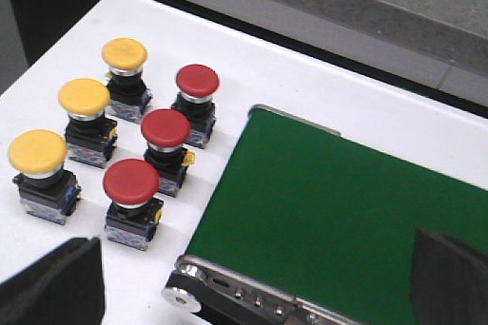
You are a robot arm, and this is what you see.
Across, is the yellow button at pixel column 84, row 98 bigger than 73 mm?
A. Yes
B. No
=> B.
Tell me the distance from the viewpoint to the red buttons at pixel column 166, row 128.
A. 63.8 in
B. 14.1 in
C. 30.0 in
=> B.
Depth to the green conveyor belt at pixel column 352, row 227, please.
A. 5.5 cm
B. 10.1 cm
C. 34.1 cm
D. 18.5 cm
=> C.
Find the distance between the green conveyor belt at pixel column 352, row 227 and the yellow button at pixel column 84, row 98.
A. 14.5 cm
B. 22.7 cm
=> B.
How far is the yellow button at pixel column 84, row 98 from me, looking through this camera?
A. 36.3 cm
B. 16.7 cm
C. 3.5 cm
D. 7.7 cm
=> A.
